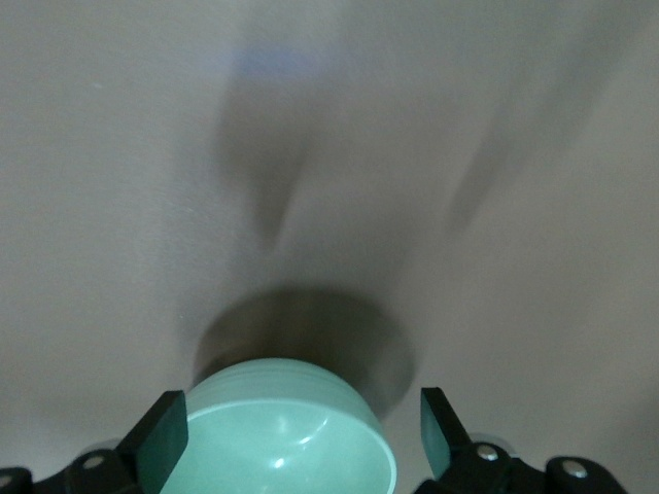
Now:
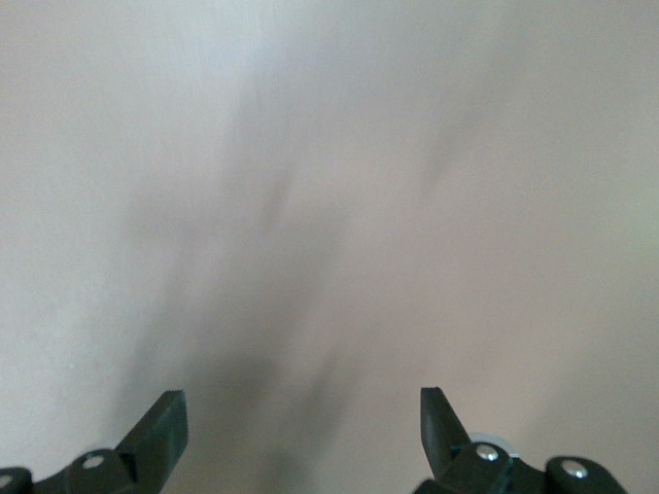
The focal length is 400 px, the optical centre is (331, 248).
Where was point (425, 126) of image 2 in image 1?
out of view
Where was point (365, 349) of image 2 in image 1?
[550, 64]
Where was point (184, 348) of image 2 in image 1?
[257, 55]
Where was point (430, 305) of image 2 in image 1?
out of view
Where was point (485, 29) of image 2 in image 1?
out of view
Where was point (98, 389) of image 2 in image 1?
[142, 128]
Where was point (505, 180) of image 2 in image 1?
out of view
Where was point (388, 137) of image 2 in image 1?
out of view
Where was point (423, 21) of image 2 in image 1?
out of view
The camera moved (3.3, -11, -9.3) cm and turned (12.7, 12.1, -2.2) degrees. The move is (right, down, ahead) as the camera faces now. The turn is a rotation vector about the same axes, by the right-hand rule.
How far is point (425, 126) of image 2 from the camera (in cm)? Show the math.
Same point in image 1: out of view, so can't triangulate
Depth by eye ≈ 25.6 cm
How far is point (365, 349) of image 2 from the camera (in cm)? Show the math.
Same point in image 1: (550, 64)
Lens distortion: small
With the camera's turn undone = (550, 64) rotated by (-12.7, -12.1, 2.2) degrees = (444, 179)
Parallax in y = 179 - 349 = -170 px
Pixels from centre = 179 - 248 = -69 px
Depth = (focal length * move down - pixels from centre * move ahead) / parallax = (400 * (-11) - (-69) * (-9.3)) / (-170) = (-4400 - 641.7) / (-170) = -5041.7 / (-170) = 29.7 cm
